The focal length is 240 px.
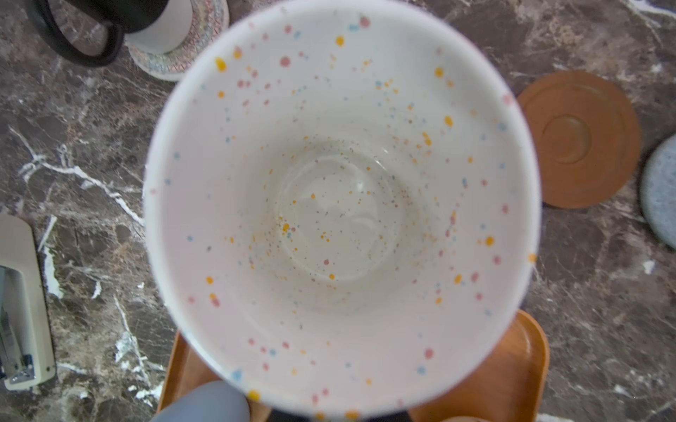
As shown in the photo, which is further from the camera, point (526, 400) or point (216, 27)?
point (216, 27)

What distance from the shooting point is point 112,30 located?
185 millimetres

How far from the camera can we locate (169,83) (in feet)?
0.77

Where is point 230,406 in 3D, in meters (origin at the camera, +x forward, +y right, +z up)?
(0.196, -0.087, -0.151)

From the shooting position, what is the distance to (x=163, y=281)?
0.05 m

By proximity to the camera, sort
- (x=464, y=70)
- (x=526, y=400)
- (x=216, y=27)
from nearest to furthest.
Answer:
(x=464, y=70), (x=526, y=400), (x=216, y=27)

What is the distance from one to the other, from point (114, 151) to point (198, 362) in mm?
210

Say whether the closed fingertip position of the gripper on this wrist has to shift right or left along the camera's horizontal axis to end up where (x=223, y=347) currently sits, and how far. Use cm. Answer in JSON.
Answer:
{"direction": "left", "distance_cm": 2.4}

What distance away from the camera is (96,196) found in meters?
0.23

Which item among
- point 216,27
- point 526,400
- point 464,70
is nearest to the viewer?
point 464,70

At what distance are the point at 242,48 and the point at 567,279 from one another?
284 millimetres

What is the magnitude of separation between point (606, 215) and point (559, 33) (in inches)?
6.20

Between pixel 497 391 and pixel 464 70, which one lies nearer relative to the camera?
pixel 464 70

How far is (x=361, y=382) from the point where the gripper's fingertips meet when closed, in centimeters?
3.9

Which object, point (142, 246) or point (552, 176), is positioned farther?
point (142, 246)

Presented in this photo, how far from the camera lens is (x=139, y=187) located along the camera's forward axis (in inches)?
9.16

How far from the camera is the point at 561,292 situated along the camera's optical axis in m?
0.21

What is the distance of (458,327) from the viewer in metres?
0.06

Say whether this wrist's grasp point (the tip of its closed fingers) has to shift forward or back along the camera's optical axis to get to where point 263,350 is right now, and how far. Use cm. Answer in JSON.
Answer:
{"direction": "back", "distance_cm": 3.4}

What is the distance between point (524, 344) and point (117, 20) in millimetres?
411

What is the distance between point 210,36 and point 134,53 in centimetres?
7.8

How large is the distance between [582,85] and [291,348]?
0.29 m

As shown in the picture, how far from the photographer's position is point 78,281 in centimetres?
23.4

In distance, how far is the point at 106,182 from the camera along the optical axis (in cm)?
23.5

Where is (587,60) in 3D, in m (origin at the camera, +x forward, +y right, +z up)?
(0.211, 0.223, 0.126)

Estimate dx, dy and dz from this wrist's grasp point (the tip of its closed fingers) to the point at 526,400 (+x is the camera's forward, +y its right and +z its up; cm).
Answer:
(10.3, 16.0, -9.7)

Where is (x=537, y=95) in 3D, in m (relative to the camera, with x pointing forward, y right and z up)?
(0.203, 0.172, 0.093)
